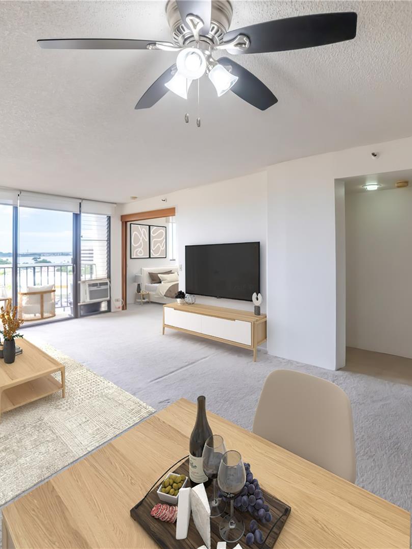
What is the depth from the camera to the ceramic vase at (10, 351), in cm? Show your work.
Edges: (9, 338), (9, 364)
Real size across the line of sight: about 23.7 cm
Apparent size = 364 - 338 = 26 px
Focal length: about 290 px
Distance = focal length * real size / apparent size = 290 * 23.7 / 26 = 264.3 cm
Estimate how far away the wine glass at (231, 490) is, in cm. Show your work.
Edges: (231, 449), (231, 543)
Real size across the line of sight: about 24.7 cm
Apparent size = 543 - 449 = 94 px
Distance = focal length * real size / apparent size = 290 * 24.7 / 94 = 76.2 cm
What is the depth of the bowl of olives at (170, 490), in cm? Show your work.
Edges: (178, 473), (164, 502)
Real size across the line of sight: about 9.6 cm
Apparent size = sqrt((178 - 164)^2 + (502 - 473)^2) = 32 px
Distance = focal length * real size / apparent size = 290 * 9.6 / 32 = 87.0 cm
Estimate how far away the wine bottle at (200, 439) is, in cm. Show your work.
Edges: (204, 395), (195, 483)
Real size across the line of sight: about 27.9 cm
Apparent size = sqrt((204 - 195)^2 + (483 - 395)^2) = 88 px
Distance = focal length * real size / apparent size = 290 * 27.9 / 88 = 91.9 cm
